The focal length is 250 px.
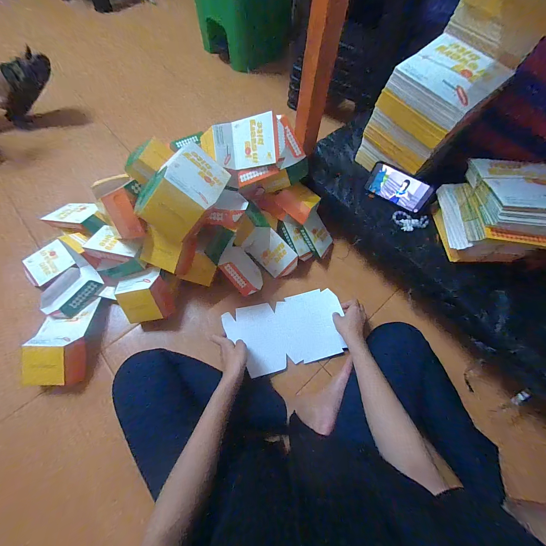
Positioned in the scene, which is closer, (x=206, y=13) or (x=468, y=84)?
(x=468, y=84)

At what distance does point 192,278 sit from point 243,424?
1.171ft

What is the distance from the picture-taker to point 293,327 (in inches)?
26.41

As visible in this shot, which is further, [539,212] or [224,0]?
[224,0]

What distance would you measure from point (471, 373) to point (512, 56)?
0.692 m

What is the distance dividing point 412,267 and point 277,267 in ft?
1.196

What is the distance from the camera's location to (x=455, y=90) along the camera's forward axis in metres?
0.487

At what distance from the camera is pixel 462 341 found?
61.0 cm

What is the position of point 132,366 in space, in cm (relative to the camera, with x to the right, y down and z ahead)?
(-29.1, 19.2, 51.2)

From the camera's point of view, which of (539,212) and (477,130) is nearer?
(539,212)

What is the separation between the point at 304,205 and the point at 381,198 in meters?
0.211

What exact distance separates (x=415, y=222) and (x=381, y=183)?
136mm

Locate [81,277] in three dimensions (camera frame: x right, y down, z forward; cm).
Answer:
(-52.5, 1.2, 68.0)

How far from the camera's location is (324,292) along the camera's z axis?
0.701 m

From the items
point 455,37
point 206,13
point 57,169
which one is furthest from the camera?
point 206,13

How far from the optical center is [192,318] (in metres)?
0.661

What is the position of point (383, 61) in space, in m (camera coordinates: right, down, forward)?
(0.398, -0.758, 0.889)

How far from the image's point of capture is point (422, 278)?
0.650 m

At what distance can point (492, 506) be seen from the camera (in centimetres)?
50.9

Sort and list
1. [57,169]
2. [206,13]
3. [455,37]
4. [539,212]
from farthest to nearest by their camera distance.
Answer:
1. [206,13]
2. [57,169]
3. [455,37]
4. [539,212]

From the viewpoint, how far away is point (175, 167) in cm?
46.7

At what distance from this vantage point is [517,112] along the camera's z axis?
567 mm

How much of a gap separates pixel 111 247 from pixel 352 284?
2.100 feet
